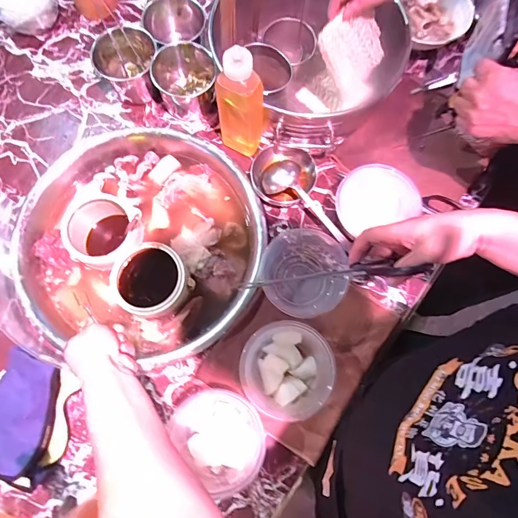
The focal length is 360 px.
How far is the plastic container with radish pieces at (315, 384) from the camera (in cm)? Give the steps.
Edges: (287, 320), (287, 422)
Real size ≈ 15.6 cm
Apparent size = 422 - 320 = 102 px
Depth = focal length × real size / apparent size = 360 × 15.6 / 102 = 55.1 cm
